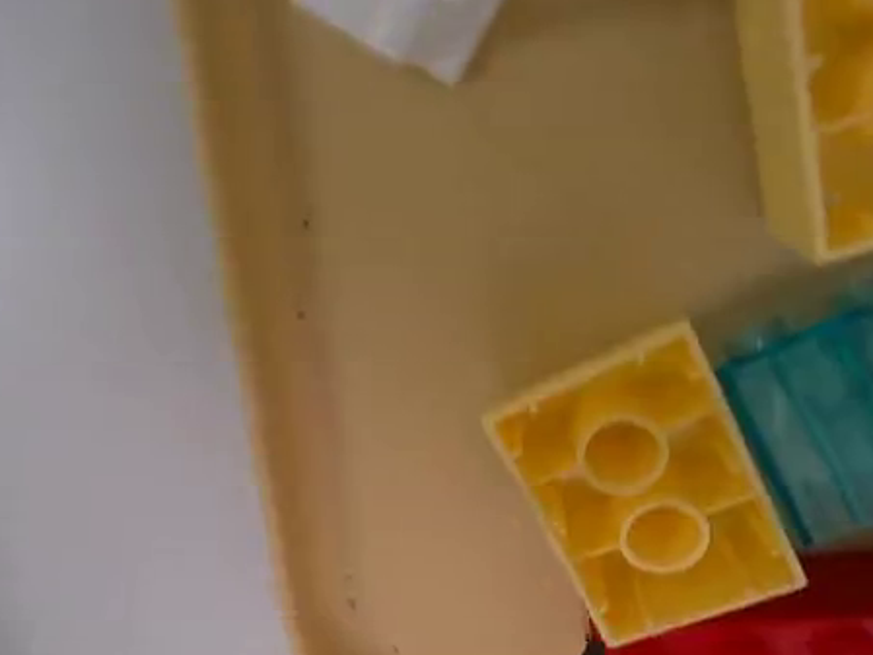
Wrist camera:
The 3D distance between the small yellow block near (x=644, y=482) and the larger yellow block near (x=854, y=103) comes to 5.6 centimeters.
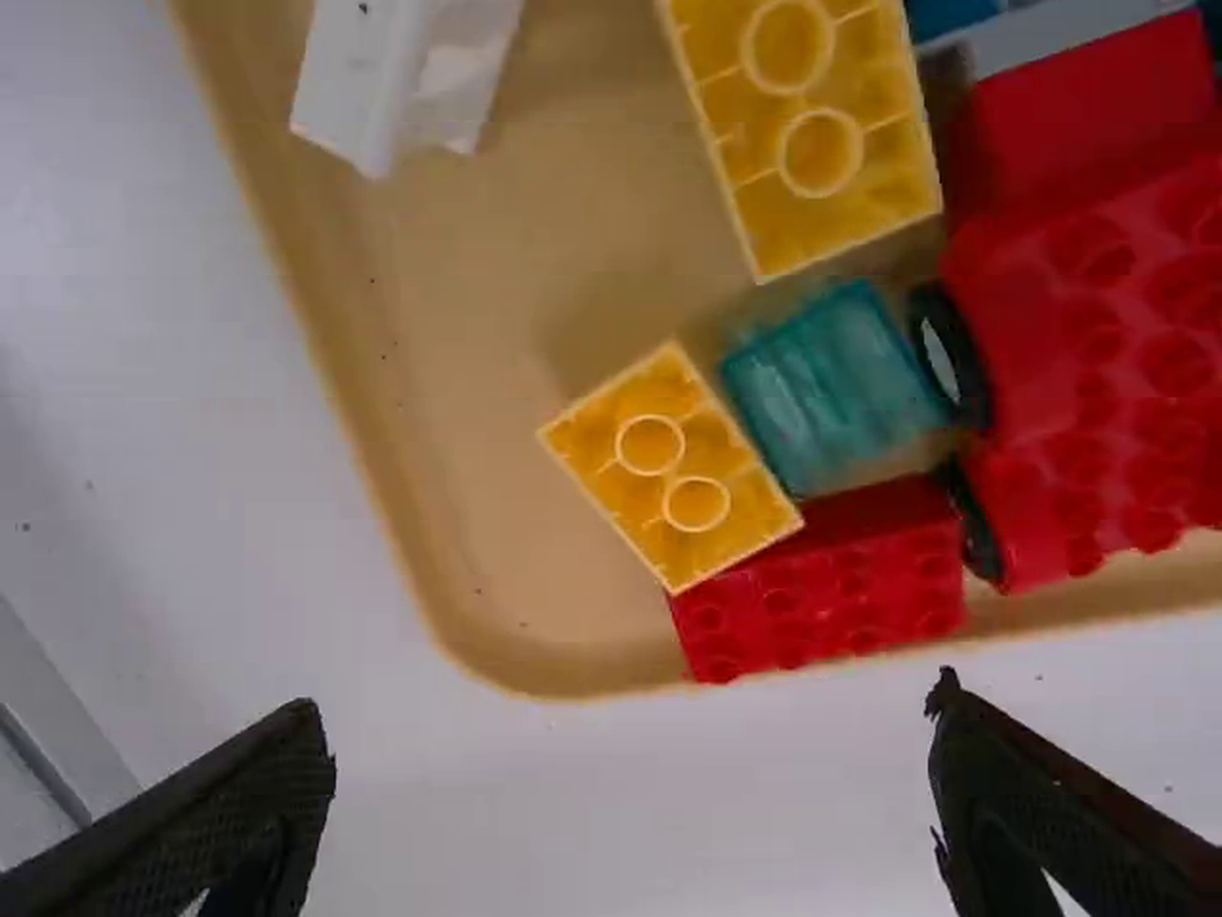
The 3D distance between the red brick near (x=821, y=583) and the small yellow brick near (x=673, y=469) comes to 4.5 centimeters.
